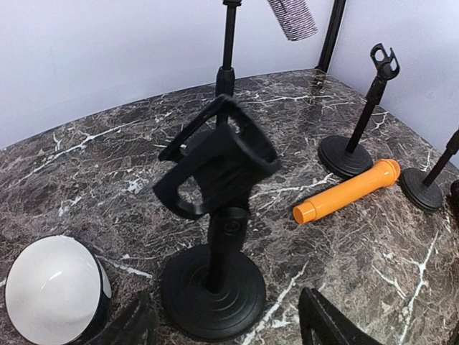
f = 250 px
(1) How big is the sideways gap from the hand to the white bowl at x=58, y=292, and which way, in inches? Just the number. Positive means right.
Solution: -6.8
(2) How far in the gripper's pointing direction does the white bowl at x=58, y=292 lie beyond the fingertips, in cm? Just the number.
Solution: 6.3
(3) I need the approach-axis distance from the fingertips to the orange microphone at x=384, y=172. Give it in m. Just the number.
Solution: 0.257
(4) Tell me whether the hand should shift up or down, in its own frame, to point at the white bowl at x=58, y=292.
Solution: down
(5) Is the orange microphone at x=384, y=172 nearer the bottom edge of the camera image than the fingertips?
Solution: no
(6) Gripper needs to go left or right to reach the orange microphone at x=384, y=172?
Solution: right
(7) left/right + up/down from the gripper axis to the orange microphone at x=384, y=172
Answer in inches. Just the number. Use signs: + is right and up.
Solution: [10.3, -2.1]
